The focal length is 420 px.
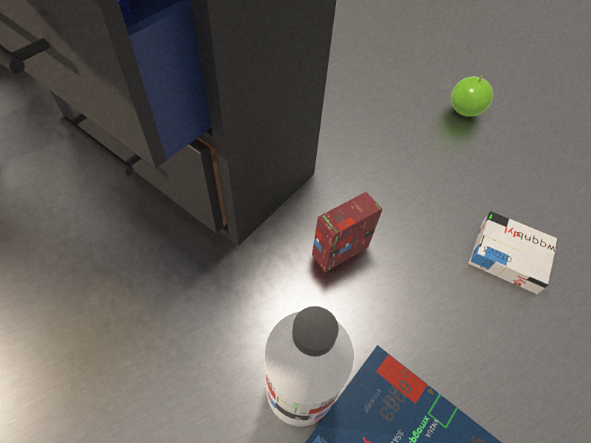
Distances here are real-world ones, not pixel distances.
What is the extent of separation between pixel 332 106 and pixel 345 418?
0.454 metres

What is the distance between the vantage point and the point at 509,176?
593mm

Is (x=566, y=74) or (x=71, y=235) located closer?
(x=71, y=235)

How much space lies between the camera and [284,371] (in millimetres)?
296

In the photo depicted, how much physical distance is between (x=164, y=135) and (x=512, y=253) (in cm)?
40.7

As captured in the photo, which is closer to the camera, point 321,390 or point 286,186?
point 321,390

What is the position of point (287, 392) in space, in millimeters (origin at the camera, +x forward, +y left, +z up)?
(300, 6, -123)

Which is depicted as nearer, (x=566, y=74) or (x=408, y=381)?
(x=408, y=381)

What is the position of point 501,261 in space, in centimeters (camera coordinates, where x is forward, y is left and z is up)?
(48.4, -23.9, -4.7)

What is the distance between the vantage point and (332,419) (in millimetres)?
391

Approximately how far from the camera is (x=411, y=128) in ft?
2.101

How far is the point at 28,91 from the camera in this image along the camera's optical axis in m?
0.646

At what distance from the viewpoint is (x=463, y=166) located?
0.600 metres

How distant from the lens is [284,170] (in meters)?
0.492

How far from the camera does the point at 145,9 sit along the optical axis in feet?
1.558

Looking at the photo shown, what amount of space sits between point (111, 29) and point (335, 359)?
0.254 meters

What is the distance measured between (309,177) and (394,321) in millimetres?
221
